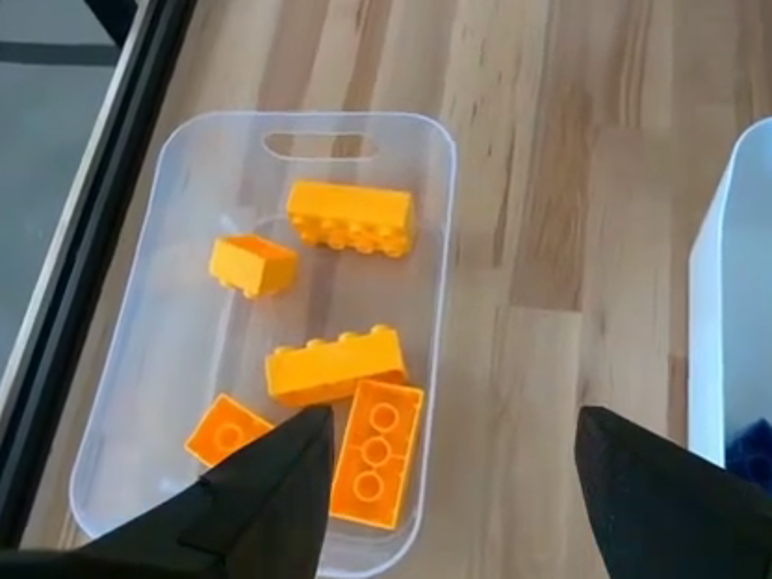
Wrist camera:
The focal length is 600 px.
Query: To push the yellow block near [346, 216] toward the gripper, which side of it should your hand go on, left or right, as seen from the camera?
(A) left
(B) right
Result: (A)
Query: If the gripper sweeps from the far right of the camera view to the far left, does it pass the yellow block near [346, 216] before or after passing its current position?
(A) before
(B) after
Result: (B)
